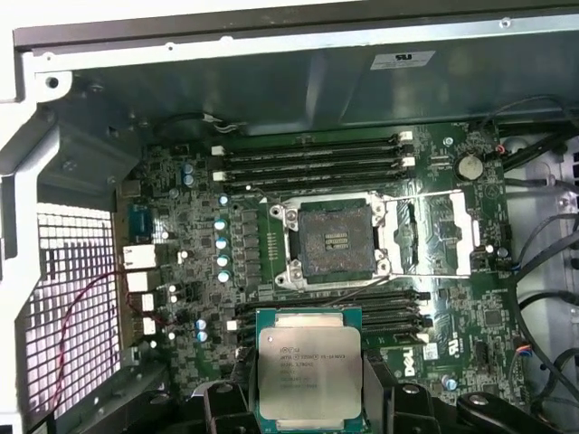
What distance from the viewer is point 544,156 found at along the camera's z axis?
313 millimetres

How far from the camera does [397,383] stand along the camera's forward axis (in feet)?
0.378

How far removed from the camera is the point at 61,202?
0.195 metres

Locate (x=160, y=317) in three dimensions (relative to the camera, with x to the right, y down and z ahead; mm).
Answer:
(-100, 77, 283)

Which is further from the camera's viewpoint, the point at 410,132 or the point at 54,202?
the point at 410,132

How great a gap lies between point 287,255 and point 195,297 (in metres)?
0.081

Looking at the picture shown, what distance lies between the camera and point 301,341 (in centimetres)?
14.9

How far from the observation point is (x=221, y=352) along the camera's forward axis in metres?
0.287

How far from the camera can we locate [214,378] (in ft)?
0.939

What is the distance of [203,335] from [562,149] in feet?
1.118

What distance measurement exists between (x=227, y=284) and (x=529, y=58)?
24.6 cm

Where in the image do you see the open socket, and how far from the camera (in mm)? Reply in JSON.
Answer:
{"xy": [335, 242], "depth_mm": 288}

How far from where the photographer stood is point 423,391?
109mm

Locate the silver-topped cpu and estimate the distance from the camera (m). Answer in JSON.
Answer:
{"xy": [309, 372], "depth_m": 0.148}

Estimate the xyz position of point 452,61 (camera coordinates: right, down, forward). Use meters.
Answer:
(0.088, -0.085, 0.191)

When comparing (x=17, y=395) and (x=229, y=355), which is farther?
(x=229, y=355)

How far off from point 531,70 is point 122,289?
0.991ft

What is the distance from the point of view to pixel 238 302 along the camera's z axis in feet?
0.945

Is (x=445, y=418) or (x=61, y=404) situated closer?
(x=445, y=418)
